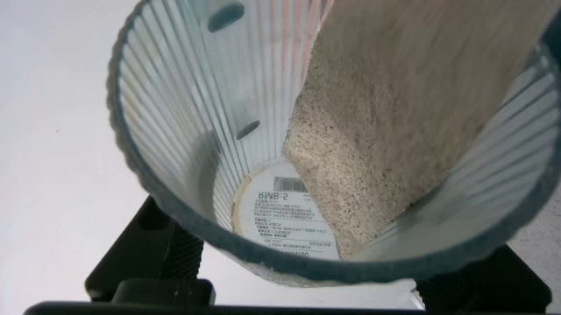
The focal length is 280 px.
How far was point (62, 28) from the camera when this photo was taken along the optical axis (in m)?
0.329

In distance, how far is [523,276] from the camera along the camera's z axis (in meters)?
0.072

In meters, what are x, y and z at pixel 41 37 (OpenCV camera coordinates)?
(-0.276, -0.141, 0.332)

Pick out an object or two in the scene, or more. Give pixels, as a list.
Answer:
- cup (175, 114)
- beige powder (395, 131)

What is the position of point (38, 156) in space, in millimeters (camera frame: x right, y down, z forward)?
(-292, 0, 345)

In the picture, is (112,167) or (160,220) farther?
(112,167)

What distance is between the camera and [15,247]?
35.1cm

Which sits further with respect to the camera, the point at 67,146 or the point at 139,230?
the point at 67,146

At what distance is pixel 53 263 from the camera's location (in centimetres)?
35.6

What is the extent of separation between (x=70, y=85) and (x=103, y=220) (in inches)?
6.70

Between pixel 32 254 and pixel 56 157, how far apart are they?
128 mm

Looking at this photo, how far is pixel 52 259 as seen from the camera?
13.99 inches

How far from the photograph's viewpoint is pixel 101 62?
0.332 metres

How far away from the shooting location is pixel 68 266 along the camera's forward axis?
14.03 inches

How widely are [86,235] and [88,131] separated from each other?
131mm

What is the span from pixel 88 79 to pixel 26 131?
0.101m

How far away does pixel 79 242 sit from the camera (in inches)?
13.95

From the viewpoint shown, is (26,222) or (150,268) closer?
(150,268)
